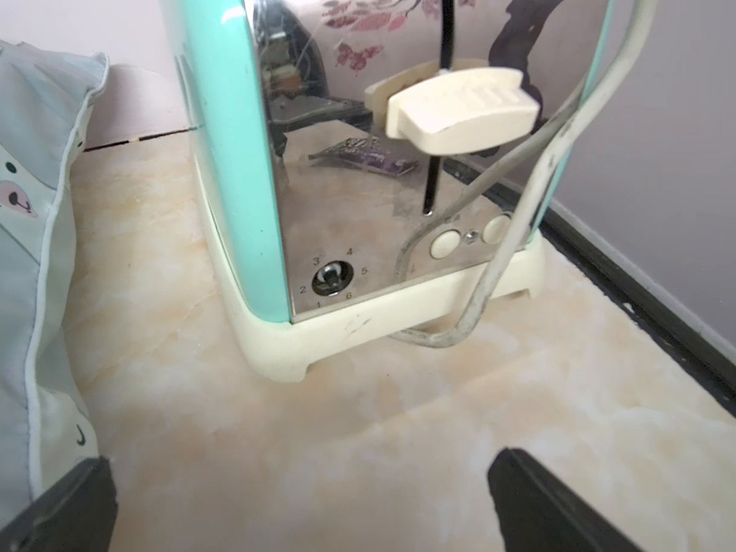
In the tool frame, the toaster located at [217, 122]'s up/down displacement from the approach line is 0.066 m up.
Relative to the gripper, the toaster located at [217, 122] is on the left.
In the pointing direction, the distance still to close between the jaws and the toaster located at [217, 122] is 0.071 m.
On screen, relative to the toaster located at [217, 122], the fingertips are lower.
